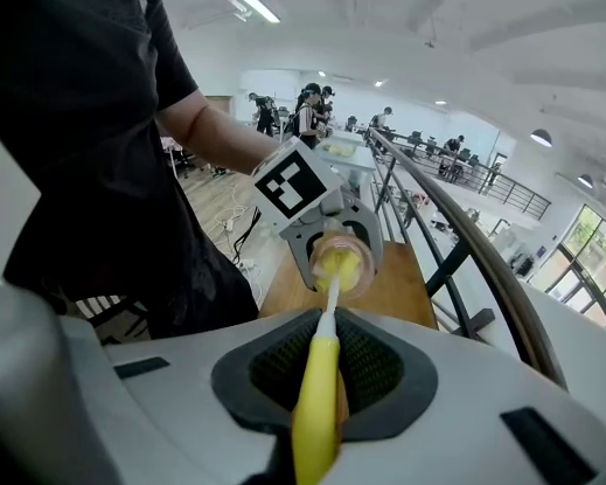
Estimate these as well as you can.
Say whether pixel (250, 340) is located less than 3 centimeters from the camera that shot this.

no

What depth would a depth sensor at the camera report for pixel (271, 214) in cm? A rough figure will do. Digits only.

18

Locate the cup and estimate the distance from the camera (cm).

(341, 258), 19 centimeters

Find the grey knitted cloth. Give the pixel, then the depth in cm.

grey knitted cloth not visible

